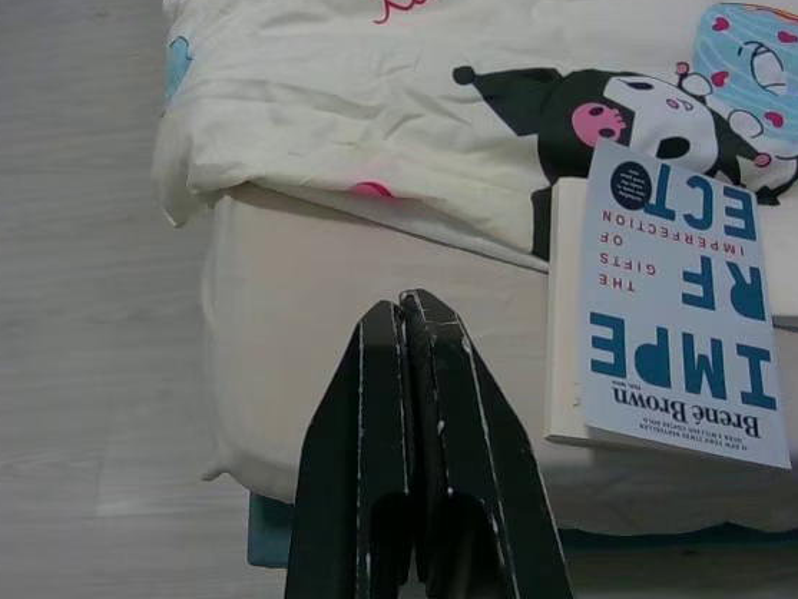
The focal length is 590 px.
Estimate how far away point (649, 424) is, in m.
0.339
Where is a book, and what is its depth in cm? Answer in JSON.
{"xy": [664, 358], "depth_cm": 35.9}
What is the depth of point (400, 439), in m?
0.072
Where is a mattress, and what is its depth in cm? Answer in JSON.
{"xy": [294, 268], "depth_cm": 45.7}
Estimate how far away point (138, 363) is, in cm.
84.7
